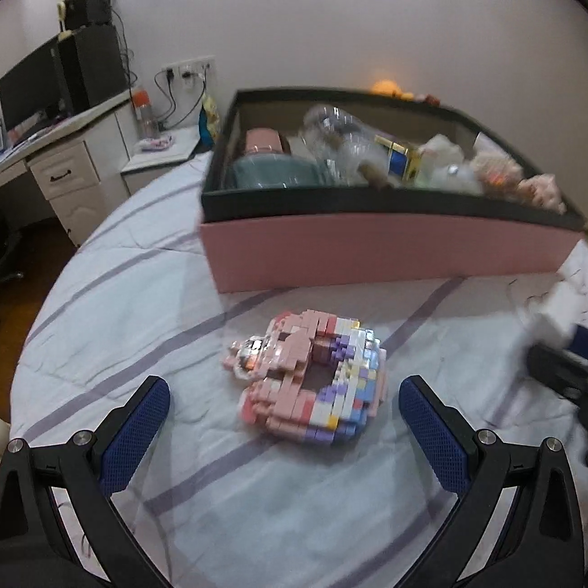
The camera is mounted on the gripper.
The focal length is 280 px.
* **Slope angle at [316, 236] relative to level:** 89 deg
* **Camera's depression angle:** 52 deg
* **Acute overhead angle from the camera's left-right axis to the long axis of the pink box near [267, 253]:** 7 deg
